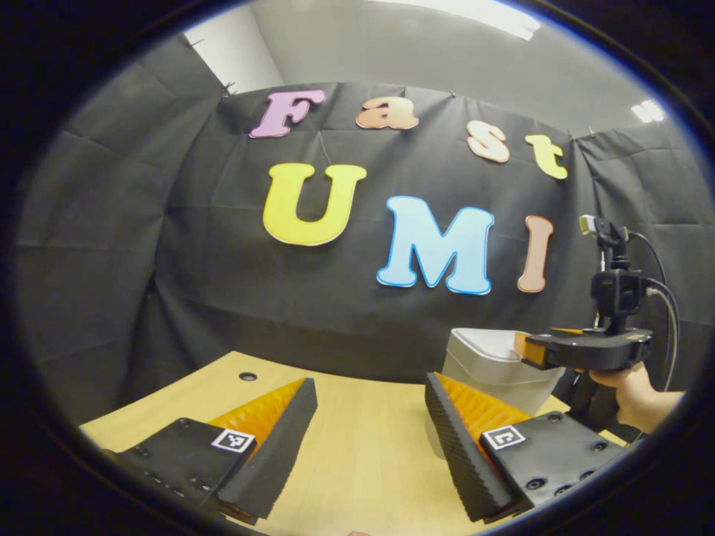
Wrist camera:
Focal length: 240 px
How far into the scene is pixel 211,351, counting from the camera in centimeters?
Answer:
75.8 cm.
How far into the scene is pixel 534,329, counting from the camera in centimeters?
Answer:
72.6 cm.
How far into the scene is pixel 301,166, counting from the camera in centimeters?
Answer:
75.4 cm.
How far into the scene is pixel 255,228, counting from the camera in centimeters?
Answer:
75.4 cm.
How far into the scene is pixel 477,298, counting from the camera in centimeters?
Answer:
73.0 cm.
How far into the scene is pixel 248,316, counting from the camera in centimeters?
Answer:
75.9 cm.
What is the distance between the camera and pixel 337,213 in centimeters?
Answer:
75.6 cm.
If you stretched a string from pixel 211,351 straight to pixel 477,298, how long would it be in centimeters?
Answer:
101.7 cm.
